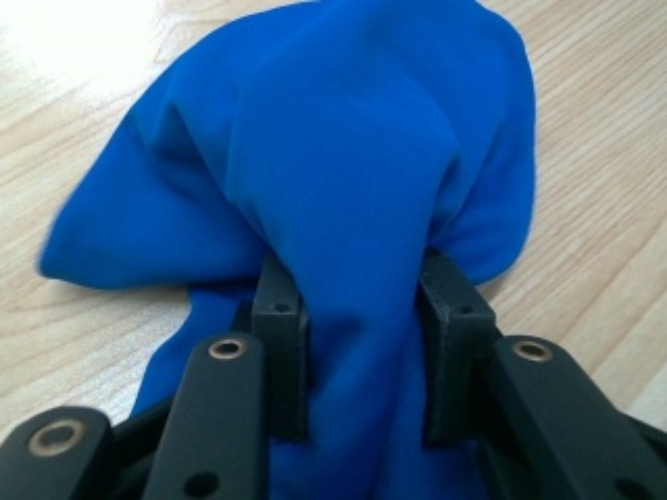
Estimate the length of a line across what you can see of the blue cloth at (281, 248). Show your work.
Actual size ≈ 10.4 cm
Edge pixels: (44, 248), (520, 248)
Size in pixels = 520 − 44 = 476 px
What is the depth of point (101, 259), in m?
0.096
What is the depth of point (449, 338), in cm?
7.4
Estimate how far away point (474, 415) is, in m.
0.077
